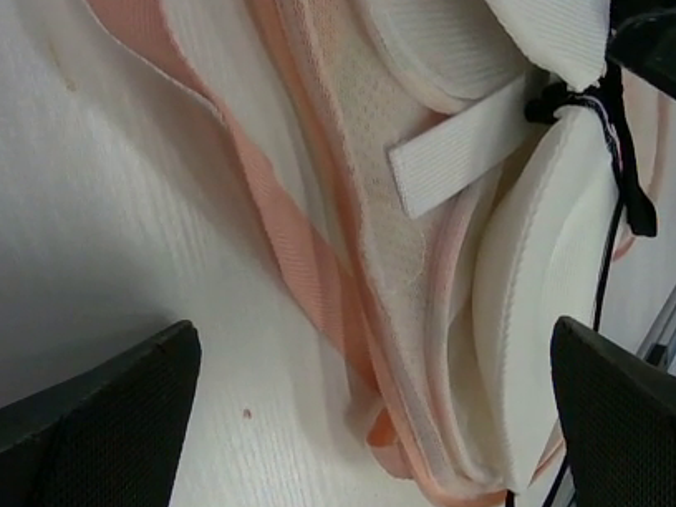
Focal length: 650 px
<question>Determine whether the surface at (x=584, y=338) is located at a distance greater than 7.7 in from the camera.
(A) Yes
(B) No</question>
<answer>(B) No</answer>
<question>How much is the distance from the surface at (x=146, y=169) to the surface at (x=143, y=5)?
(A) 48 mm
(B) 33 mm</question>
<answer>(B) 33 mm</answer>
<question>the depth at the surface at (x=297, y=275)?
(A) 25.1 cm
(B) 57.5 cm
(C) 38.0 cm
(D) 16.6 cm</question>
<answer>(D) 16.6 cm</answer>
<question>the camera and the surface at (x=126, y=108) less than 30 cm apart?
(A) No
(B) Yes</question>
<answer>(B) Yes</answer>
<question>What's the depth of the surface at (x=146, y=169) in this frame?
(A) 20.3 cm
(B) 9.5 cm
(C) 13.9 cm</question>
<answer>(C) 13.9 cm</answer>
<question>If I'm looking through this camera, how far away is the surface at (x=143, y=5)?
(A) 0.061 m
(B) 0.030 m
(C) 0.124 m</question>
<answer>(C) 0.124 m</answer>
